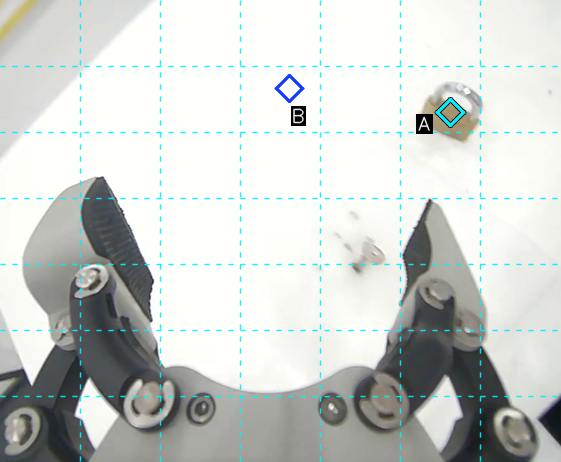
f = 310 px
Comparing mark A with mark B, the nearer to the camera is mark A.
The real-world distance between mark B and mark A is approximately sixteen centimetres.
